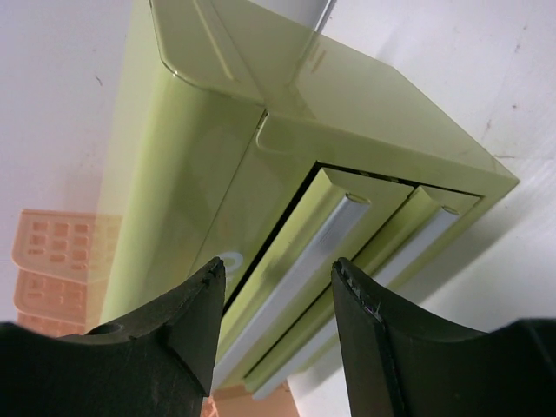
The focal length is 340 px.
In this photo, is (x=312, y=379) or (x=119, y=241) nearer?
(x=119, y=241)

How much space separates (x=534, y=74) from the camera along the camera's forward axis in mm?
198

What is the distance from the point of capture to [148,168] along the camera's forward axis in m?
0.121

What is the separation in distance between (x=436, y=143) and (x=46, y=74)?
43.8cm

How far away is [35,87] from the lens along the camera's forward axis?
15.82 inches

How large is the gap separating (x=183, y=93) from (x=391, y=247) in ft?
0.431

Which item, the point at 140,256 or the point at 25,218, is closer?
the point at 140,256

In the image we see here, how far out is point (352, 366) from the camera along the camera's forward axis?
0.336 feet

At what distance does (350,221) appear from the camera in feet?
0.455

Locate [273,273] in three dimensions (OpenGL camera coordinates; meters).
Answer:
(-0.004, -0.030, -0.164)

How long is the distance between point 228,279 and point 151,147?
0.278 ft

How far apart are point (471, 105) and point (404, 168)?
11.6 cm

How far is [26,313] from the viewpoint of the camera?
0.393m

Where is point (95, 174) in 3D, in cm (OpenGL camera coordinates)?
(-27.6, 5.4, -50.1)

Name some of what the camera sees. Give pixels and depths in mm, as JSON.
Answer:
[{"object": "green box", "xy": [201, 156], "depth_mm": 115}]

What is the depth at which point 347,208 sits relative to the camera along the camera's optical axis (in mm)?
132

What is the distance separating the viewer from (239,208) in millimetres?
139

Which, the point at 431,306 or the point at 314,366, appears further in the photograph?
the point at 314,366
